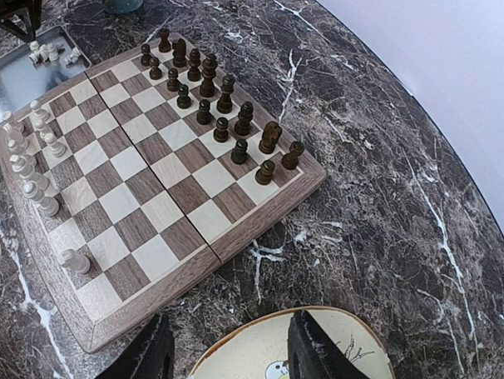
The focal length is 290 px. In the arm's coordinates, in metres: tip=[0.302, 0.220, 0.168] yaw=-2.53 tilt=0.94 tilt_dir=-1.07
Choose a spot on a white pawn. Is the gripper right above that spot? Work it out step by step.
White pawn: pixel (48, 204)
Where the gripper would land: (207, 320)
Offset right in the image ≈ -0.150 m
Offset up in the image ≈ 0.087 m
Image right, in the arm's axes = (cos(yaw), sin(yaw)) = (cos(-2.53), sin(-2.53)) = (-0.819, -0.574)
Image up, in the arm's axes = (-sin(yaw), cos(yaw)) = (0.574, -0.819)
Move = offset right × image right + offset up × image up = -0.150 × (-0.819, -0.574) + 0.087 × (0.574, -0.819) = (0.173, 0.015) m
Goal = tip + move = (0.302, 0.220) + (0.173, 0.015) = (0.475, 0.235) m
Distance to move = √(0.173² + 0.015²) = 0.174 m
Lined up (within 0.02 m)? 0.174 ≥ 0.02, so no
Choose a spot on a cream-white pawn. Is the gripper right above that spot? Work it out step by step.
Cream-white pawn: pixel (57, 149)
Where the gripper would land: (207, 320)
Offset right in the image ≈ -0.161 m
Offset up in the image ≈ 0.150 m
Image right, in the arm's axes = (cos(yaw), sin(yaw)) = (cos(-2.53), sin(-2.53)) = (-0.819, -0.574)
Image up, in the arm's axes = (-sin(yaw), cos(yaw)) = (0.574, -0.819)
Move = offset right × image right + offset up × image up = -0.161 × (-0.819, -0.574) + 0.150 × (0.574, -0.819) = (0.218, -0.030) m
Goal = tip + move = (0.302, 0.220) + (0.218, -0.030) = (0.520, 0.190) m
Distance to move = √(0.218² + (-0.030)²) = 0.220 m
Lined up (within 0.02 m)? 0.220 ≥ 0.02, so no
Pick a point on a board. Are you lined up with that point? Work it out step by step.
Board: pixel (159, 207)
Where the gripper would land: (207, 320)
Offset right in the image ≈ -0.047 m
Offset up in the image ≈ 0.097 m
Image right, in the arm's axes = (cos(yaw), sin(yaw)) = (cos(-2.53), sin(-2.53)) = (-0.819, -0.574)
Image up, in the arm's axes = (-sin(yaw), cos(yaw)) = (0.574, -0.819)
Move = offset right × image right + offset up × image up = -0.047 × (-0.819, -0.574) + 0.097 × (0.574, -0.819) = (0.094, -0.052) m
Goal = tip + move = (0.302, 0.220) + (0.094, -0.052) = (0.396, 0.168) m
Distance to move = √(0.094² + (-0.052)²) = 0.107 m
Lined up (within 0.02 m)? 0.107 ≥ 0.02, so no
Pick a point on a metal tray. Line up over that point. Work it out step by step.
Metal tray: pixel (20, 82)
Where the gripper would land: (207, 320)
Offset right in the image ≈ -0.296 m
Offset up in the image ≈ 0.287 m
Image right, in the arm's axes = (cos(yaw), sin(yaw)) = (cos(-2.53), sin(-2.53)) = (-0.819, -0.574)
Image up, in the arm's axes = (-sin(yaw), cos(yaw)) = (0.574, -0.819)
Move = offset right × image right + offset up × image up = -0.296 × (-0.819, -0.574) + 0.287 × (0.574, -0.819) = (0.407, -0.065) m
Goal = tip + move = (0.302, 0.220) + (0.407, -0.065) = (0.709, 0.155) m
Distance to move = √(0.407² + (-0.065)²) = 0.412 m
Lined up before moving (within 0.02 m)? 0.412 ≥ 0.02, so no
